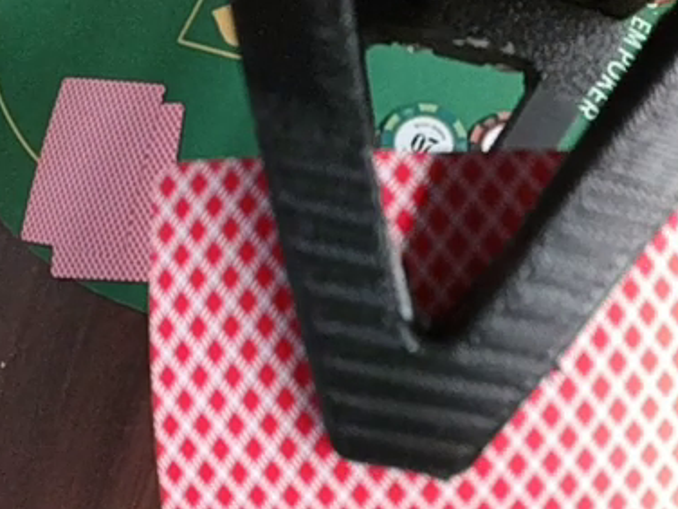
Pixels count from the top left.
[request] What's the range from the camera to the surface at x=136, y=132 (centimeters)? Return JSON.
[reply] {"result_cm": 29.2}
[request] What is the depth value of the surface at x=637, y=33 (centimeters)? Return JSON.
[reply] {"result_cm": 27.6}
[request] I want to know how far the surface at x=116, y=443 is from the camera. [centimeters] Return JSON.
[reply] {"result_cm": 27.5}
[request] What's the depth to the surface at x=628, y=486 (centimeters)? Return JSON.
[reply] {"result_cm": 5.8}
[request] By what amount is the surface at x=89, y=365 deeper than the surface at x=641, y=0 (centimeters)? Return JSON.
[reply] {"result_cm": 18.4}
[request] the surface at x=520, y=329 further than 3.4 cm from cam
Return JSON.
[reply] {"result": true}
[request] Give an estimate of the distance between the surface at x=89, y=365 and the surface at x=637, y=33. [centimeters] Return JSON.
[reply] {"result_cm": 32.4}
